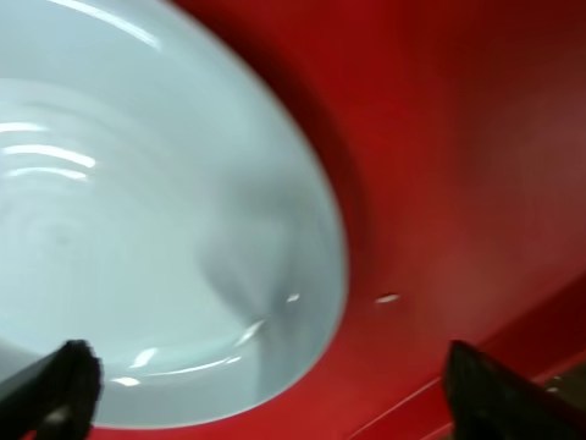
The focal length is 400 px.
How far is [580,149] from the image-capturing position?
0.367 feet

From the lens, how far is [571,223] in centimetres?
12.6

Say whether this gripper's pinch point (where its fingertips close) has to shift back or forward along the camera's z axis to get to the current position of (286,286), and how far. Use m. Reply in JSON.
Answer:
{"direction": "forward", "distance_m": 0.050}

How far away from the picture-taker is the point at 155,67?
0.10 metres

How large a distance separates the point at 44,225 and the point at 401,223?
121 mm

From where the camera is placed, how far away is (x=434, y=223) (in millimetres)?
128

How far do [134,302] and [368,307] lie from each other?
0.09 metres

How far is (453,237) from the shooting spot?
13.1cm

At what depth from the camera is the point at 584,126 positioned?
0.11 m

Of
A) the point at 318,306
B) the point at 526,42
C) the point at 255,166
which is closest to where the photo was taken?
the point at 526,42

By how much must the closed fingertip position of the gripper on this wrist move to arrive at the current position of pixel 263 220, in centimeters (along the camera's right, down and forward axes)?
(-0.4, -3.4, 3.4)

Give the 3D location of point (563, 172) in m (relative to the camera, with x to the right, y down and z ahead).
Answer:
(0.077, -0.013, 0.116)

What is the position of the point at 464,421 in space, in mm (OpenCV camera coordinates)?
(37, 44, 87)

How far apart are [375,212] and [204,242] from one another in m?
0.06

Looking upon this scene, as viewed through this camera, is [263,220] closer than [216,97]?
No

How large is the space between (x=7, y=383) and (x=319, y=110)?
9.1 centimetres

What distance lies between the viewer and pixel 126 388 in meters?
0.19

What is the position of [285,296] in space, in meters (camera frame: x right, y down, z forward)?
(-0.003, 0.028, 0.148)

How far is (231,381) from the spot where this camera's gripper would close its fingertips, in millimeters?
92

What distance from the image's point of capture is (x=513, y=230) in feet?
0.42

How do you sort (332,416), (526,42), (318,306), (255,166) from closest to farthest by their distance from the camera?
(526,42) < (255,166) < (318,306) < (332,416)

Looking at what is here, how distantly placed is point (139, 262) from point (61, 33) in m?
0.08

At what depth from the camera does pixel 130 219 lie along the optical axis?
0.427 feet

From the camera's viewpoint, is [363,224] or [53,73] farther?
[363,224]

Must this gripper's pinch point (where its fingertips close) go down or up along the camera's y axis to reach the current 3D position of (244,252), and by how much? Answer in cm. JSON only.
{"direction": "up", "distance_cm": 2.3}

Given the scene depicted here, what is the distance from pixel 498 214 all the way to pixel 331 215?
5.1 cm

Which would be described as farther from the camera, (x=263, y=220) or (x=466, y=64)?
(x=263, y=220)
